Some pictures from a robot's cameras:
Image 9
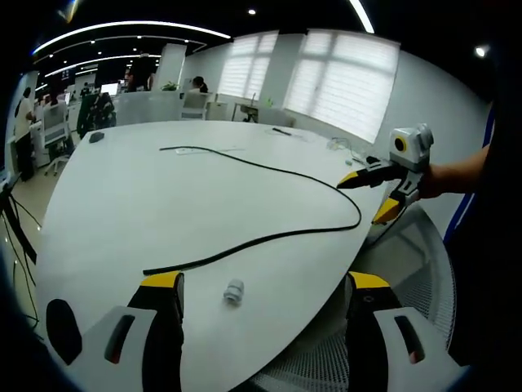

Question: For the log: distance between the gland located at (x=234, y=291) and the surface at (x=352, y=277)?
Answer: 6.2 in.

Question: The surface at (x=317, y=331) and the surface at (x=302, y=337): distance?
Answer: 0.9 in.

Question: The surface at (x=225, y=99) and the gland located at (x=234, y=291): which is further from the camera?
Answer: The surface at (x=225, y=99).

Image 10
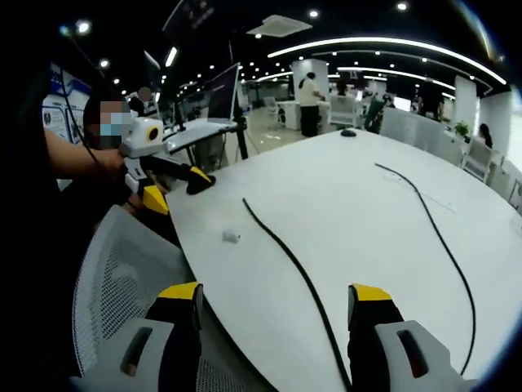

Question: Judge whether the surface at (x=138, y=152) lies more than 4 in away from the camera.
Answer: Yes.

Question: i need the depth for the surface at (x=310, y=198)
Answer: 16.2 in.

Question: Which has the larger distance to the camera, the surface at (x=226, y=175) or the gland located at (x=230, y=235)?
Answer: The surface at (x=226, y=175).

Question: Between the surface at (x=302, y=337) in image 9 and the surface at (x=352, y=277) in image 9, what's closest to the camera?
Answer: The surface at (x=352, y=277) in image 9.

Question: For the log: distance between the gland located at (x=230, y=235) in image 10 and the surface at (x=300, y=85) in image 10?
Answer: 143.0 in.

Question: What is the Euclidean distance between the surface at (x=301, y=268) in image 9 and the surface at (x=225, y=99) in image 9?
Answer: 189.5 in.

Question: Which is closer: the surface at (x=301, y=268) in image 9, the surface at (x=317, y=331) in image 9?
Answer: The surface at (x=317, y=331) in image 9.

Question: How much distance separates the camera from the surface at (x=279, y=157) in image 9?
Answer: 29.3 in.

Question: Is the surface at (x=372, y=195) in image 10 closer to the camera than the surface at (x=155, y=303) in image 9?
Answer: No.

